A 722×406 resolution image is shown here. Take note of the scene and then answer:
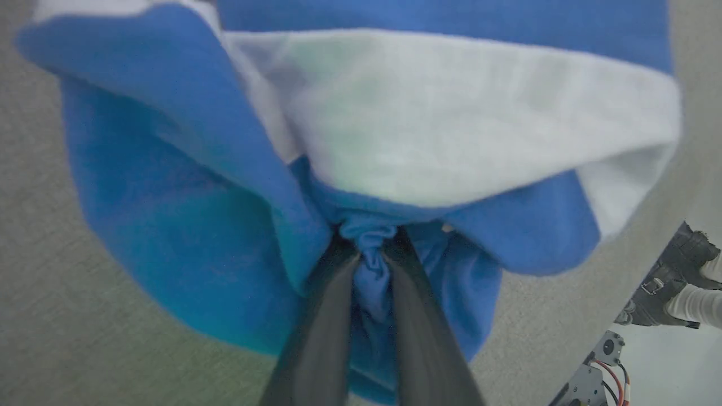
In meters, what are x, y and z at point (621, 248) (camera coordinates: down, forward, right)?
(0.036, 0.165, 0.164)

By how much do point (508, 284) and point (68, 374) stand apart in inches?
7.33

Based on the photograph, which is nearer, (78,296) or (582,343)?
(78,296)

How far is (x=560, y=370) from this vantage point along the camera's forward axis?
0.15m

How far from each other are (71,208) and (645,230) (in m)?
0.30

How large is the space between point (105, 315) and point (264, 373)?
6.1cm

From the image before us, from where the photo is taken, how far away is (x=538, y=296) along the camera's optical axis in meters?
0.14

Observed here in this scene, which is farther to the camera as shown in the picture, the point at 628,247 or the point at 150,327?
the point at 628,247

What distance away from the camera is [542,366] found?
0.15 metres

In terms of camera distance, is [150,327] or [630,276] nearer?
[150,327]

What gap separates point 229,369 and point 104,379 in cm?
4.3

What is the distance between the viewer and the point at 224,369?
10.2cm

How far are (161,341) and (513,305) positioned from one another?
0.519ft

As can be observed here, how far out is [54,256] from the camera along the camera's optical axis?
8.9 cm

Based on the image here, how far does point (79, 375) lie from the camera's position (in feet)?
0.29

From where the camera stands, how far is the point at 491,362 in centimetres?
13.7

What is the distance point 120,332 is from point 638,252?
0.28m

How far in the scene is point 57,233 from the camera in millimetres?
89

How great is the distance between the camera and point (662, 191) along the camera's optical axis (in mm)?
176

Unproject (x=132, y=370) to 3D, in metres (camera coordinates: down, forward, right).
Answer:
(0.065, 0.094, -0.082)

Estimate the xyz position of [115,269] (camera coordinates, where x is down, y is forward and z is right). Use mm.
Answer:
(28, 94, -86)
